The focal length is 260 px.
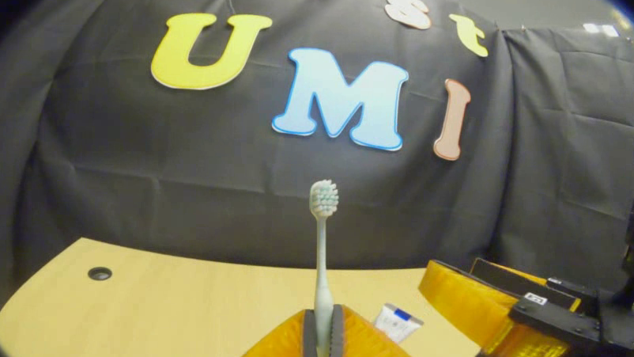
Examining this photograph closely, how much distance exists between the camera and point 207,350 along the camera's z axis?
272mm

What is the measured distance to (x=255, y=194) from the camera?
2.361 feet

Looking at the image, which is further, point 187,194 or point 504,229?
point 504,229

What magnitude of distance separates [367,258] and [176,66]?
978 millimetres

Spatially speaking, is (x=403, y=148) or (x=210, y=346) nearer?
(x=210, y=346)

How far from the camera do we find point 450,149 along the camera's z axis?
84.5 centimetres

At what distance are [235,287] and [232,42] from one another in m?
0.841

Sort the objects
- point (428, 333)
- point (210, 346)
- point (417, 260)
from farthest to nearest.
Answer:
point (417, 260) > point (428, 333) > point (210, 346)

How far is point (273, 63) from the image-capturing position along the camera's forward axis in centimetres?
72.6

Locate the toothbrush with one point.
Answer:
(322,243)

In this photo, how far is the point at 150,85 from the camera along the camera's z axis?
24.69 inches

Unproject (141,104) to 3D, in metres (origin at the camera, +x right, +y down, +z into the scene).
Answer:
(-0.554, -0.281, 0.621)

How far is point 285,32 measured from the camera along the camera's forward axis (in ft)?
2.409

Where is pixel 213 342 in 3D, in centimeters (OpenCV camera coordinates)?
(-17.2, 29.4, 29.6)

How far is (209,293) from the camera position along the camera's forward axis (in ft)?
1.454

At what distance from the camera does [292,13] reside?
29.12 inches

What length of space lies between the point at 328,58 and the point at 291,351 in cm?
86.8

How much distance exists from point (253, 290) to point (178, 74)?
0.759 meters

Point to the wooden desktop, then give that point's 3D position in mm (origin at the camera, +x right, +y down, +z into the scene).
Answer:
[149, 322], at (-293, 269, 286)
